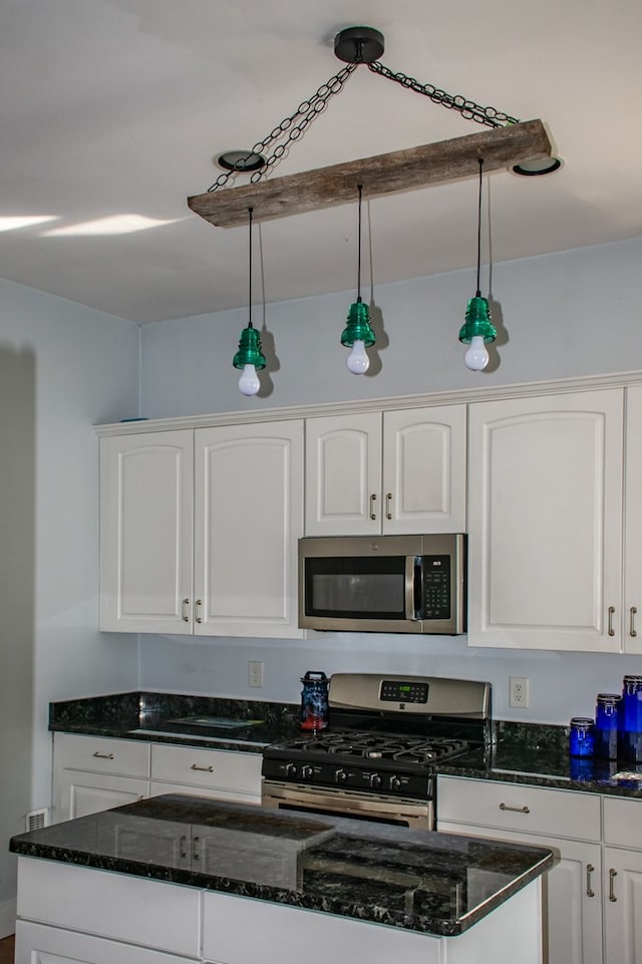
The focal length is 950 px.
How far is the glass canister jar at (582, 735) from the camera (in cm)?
334.0
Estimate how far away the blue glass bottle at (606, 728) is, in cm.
331.4
